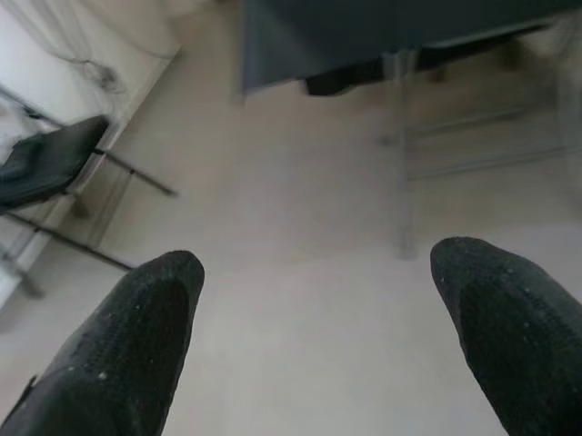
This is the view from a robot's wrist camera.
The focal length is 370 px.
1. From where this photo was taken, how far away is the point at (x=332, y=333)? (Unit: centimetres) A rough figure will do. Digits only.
86
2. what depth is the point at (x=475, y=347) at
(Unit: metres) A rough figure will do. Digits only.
0.08
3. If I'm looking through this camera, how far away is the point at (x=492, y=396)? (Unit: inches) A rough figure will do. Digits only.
3
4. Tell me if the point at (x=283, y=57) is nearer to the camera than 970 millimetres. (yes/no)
Yes
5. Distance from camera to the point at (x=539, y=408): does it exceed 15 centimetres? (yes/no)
No
